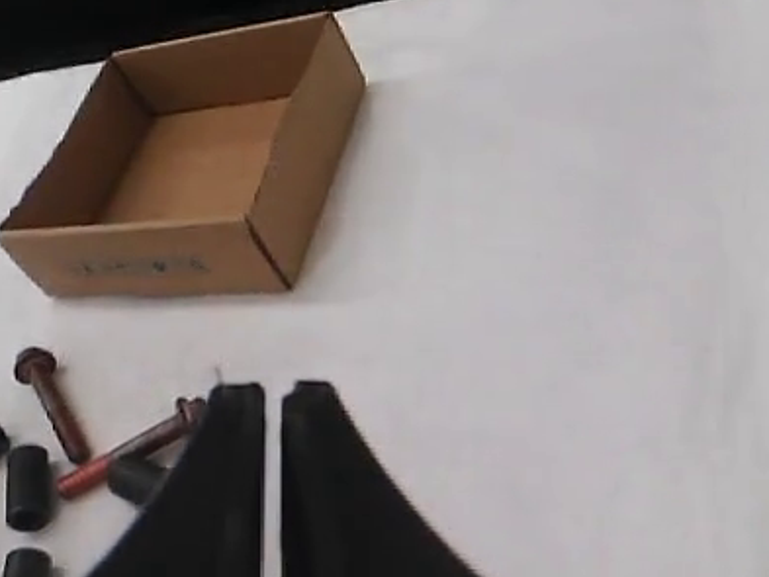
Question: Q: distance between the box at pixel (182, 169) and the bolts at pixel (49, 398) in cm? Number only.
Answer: 15.6

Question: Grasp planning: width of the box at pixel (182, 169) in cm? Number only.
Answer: 16.4

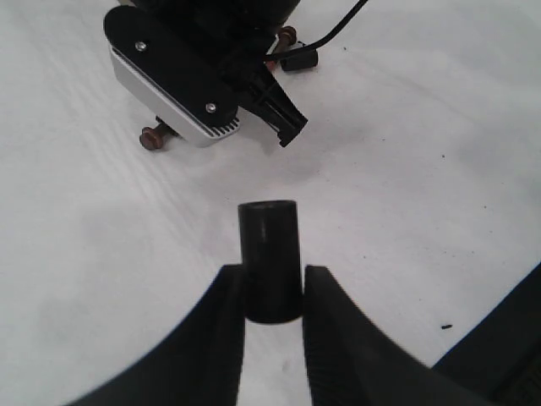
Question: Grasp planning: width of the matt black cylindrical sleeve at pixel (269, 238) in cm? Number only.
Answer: 1.7

